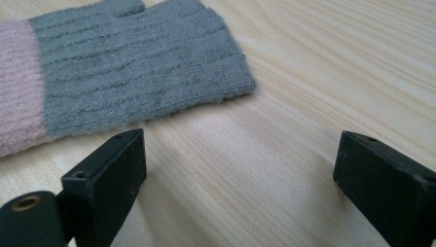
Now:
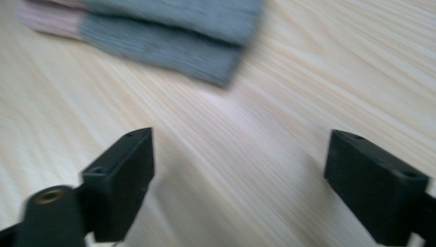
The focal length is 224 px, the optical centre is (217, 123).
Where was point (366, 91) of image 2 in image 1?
[300, 69]
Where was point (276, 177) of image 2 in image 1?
[206, 152]
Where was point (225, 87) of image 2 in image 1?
moved
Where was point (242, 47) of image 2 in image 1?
moved
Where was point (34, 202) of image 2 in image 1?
on the gripper
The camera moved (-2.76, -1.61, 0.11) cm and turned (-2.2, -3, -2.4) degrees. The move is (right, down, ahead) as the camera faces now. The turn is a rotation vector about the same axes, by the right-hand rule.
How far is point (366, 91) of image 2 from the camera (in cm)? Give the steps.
Same point in image 1: (300, 69)
Lens distortion: small
Without the rotation = (300, 69) rotated by (2.2, 3, 2.4) degrees = (317, 62)
Disparity in x = 317 - 366 = -49 px
Pixels from centre = 317 - 217 = 100 px
Depth = (focal length * move right - pixels from centre * move ahead) / disparity = (224 * (-2.76) - 100 * 0.11) / (-49) = (-618.24 - 11) / (-49) = -629.24 / (-49) = 12.8 cm
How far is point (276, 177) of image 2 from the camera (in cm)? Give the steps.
Same point in image 1: (206, 152)
Lens distortion: small
Without the rotation = (206, 152) rotated by (2.2, 3, 2.4) degrees = (217, 143)
Disparity in x = 217 - 276 = -59 px
Pixels from centre = 217 - 217 = 0 px
Depth = (focal length * move right - pixels from centre * move ahead) / disparity = (224 * (-2.76) - 0 * 0.11) / (-59) = (-618.24 - 0) / (-59) = -618.24 / (-59) = 10.5 cm
